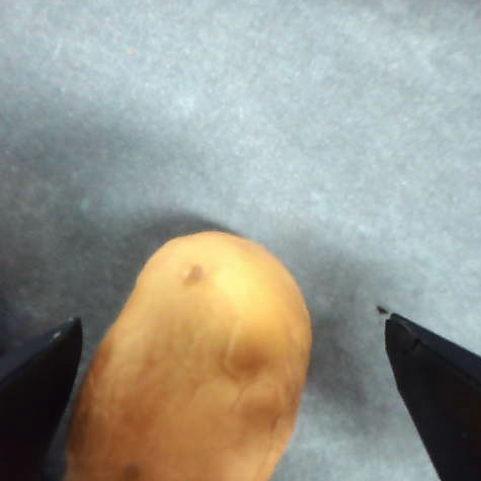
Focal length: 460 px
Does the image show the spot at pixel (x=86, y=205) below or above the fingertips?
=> In the image, the spot at pixel (x=86, y=205) is above the fingertips.
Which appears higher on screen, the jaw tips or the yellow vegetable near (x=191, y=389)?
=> In the frame, the jaw tips appear higher than the yellow vegetable near (x=191, y=389).
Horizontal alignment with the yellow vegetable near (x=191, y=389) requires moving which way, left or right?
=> For alignment with the yellow vegetable near (x=191, y=389), the direction of travel is left.
